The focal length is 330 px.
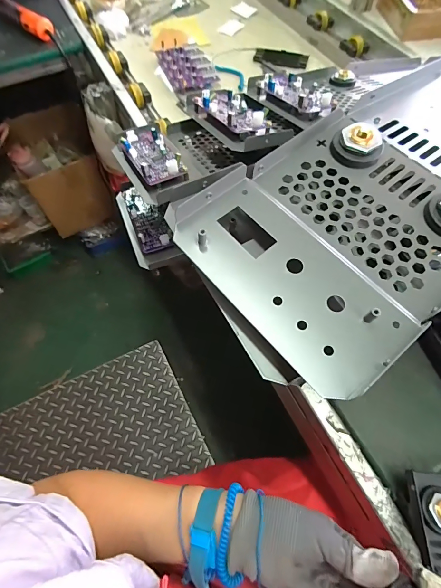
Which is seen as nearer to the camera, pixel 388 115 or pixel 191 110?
pixel 388 115

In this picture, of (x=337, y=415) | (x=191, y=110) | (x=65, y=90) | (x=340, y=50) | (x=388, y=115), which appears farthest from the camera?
(x=65, y=90)

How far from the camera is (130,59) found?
0.85m

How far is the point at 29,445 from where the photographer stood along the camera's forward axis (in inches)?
40.97

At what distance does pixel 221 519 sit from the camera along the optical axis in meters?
0.28

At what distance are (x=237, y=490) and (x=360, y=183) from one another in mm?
282

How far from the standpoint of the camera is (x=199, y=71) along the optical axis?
2.604ft

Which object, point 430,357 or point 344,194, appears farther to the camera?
point 430,357

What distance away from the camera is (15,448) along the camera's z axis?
1.04 m

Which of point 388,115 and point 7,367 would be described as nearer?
point 388,115

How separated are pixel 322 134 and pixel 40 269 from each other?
4.352 ft

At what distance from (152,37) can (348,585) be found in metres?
1.20

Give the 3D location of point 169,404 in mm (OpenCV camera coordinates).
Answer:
(-172, 371, 1093)

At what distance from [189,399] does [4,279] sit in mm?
886

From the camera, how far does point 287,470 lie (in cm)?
48.4

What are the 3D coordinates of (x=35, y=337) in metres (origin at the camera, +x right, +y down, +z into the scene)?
(-0.705, 0.166, 1.239)

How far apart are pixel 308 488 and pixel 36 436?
0.95m

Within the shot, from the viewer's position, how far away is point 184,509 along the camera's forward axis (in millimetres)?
297

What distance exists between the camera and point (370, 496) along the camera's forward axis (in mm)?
335

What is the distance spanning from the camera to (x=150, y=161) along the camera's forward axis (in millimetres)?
370

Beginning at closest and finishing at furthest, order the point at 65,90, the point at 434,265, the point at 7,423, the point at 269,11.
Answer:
the point at 434,265
the point at 269,11
the point at 7,423
the point at 65,90

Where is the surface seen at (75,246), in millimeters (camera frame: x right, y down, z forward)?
(-593, -193, 1329)

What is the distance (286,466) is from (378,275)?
396mm
